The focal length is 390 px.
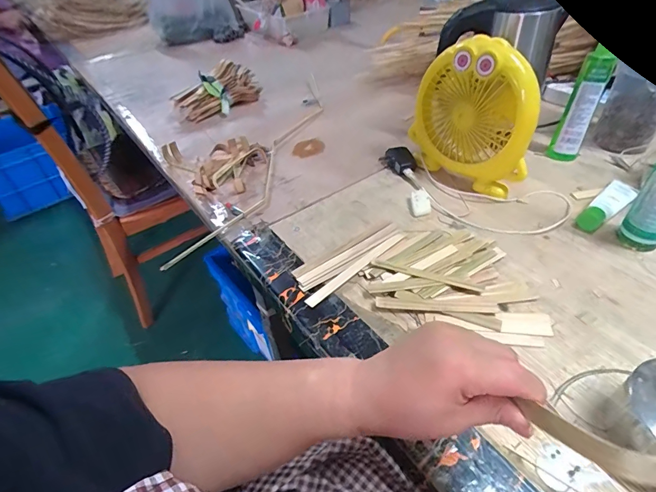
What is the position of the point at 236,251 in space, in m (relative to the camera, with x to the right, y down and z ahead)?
(-0.137, 0.008, 0.583)

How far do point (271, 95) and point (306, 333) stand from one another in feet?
2.639

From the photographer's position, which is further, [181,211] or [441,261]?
[181,211]

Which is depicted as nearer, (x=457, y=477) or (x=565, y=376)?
(x=457, y=477)

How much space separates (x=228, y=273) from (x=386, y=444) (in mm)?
786

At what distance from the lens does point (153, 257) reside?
3.897 ft

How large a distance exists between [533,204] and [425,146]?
21.3 centimetres

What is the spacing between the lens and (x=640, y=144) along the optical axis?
680 mm

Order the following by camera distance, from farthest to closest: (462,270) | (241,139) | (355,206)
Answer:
1. (241,139)
2. (355,206)
3. (462,270)

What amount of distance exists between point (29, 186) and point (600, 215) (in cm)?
186.9

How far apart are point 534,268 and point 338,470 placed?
34.9 centimetres

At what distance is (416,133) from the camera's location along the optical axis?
0.711 metres

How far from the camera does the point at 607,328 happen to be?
439mm

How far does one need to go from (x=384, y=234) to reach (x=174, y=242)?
0.808 m

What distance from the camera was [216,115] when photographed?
983 mm

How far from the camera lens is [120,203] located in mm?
1021

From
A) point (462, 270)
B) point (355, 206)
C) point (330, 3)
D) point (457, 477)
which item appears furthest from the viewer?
point (330, 3)

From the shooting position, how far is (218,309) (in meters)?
1.386

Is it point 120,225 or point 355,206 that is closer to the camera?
point 355,206

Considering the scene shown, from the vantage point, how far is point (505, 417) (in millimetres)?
271

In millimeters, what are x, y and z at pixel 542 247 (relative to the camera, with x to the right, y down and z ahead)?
(300, 2, 541)

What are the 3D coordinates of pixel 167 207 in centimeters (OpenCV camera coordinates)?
(-45.3, -10.9, 109.4)

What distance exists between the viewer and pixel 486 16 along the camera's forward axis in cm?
64.7
